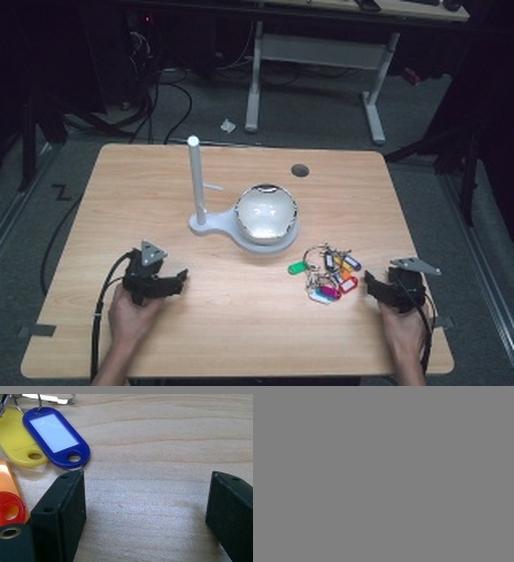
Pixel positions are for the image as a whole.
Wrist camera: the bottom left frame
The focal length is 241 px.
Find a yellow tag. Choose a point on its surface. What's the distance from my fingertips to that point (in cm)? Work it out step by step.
Where the fingertips would meet: at (145, 495), depth ≈ 11.2 cm
Yellow tag: at (14, 438), depth ≈ 12.1 cm
Ahead = object depth - fingertip depth = 12.1 - 11.2 = 0.9 cm
Right of the fingertips ≈ -6.5 cm
Down from the fingertips ≈ -2.8 cm
Total distance = √(ahead² + right² + down²) = √(0.9² + (-6.5)² + (-2.8)²) = 7.1 cm
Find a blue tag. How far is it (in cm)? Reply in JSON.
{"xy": [54, 438], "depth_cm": 12.3}
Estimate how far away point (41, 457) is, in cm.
12.1
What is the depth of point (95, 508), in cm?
11.1
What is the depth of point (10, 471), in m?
0.11
